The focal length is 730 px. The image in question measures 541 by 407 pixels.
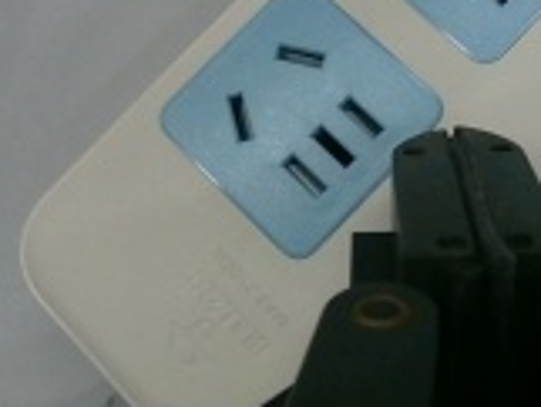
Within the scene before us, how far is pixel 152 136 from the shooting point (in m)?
0.12

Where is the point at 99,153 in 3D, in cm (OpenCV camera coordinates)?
(-2.7, -0.8, 12.4)

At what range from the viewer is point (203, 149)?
0.12 m

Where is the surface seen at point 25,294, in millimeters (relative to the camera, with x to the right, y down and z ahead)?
(-48, 18, 157)

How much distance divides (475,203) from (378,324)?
2.1 cm

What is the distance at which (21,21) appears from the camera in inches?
6.47

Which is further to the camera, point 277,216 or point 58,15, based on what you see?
point 58,15

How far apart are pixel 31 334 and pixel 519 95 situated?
0.10 m

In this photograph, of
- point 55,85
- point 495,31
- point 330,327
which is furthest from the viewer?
point 55,85

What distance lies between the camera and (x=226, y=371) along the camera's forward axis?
115mm

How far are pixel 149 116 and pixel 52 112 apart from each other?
0.149 ft

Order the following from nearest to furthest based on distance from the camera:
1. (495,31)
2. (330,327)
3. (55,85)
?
1. (330,327)
2. (495,31)
3. (55,85)

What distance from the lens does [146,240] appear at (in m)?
0.12

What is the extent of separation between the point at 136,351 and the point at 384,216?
43mm

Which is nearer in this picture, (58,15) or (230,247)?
(230,247)

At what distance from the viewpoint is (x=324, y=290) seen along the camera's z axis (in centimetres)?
11.2

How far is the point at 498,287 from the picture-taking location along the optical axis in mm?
74

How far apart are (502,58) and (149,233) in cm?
6.2

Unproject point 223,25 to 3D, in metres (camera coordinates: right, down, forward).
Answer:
(-0.007, -0.029, 0.121)

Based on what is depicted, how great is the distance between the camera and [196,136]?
12.0cm

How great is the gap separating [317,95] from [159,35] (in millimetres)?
54

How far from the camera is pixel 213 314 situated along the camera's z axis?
0.381 ft

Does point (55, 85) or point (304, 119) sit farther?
point (55, 85)
